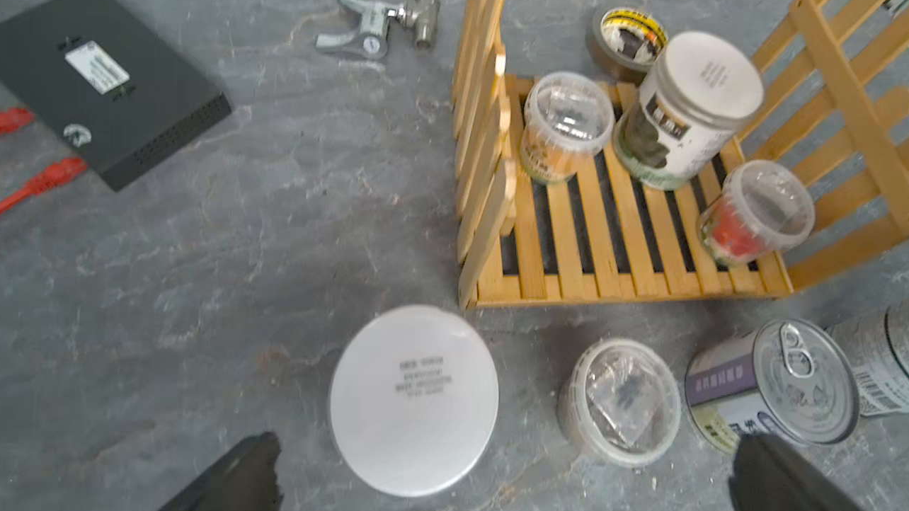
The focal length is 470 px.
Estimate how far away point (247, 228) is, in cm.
35.3
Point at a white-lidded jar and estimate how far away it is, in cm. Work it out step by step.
Pixel: (415, 398)
Edge pixels: (328, 401), (498, 401)
Span in the image = 498 - 328 = 170 px
Real span ≈ 8.2 cm
Depth = focal length * real span / span in the image = 470 * 8.2 / 170 = 22.7 cm
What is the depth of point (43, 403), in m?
0.279
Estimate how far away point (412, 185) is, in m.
0.399
